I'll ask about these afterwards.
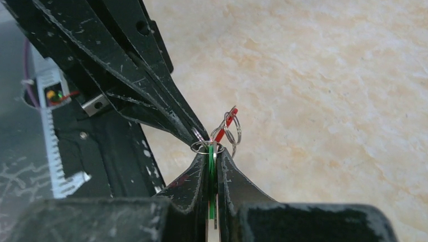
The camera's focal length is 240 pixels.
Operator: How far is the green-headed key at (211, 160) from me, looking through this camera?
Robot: 0.120m.
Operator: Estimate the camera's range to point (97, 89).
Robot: 0.189m.
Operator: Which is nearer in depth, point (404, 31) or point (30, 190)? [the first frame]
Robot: Point (30, 190).
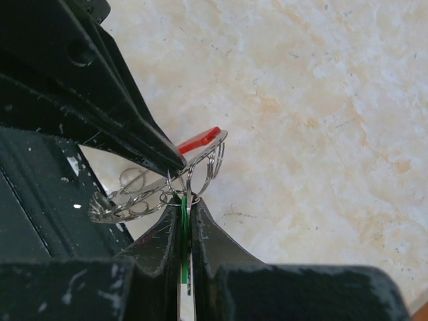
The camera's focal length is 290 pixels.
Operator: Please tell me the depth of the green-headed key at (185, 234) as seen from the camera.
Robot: 0.105m.
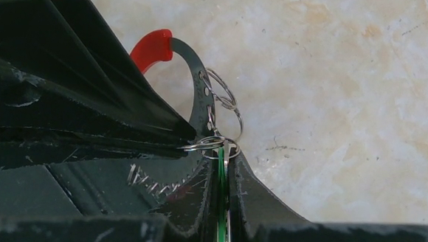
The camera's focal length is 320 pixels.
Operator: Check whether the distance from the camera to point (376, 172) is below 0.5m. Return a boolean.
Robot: True
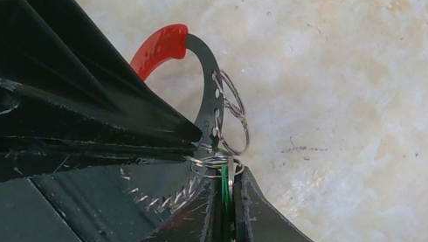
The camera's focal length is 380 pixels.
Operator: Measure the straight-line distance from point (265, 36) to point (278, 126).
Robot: 0.062m.
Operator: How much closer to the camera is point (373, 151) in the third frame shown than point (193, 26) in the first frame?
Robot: 0.238m.
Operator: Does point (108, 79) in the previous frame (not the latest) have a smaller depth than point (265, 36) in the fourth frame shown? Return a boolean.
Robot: True
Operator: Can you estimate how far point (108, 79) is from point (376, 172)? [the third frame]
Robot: 0.235m.
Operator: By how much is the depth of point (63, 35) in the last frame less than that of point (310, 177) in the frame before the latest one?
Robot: 0.118m.
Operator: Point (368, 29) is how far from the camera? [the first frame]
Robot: 0.470m.
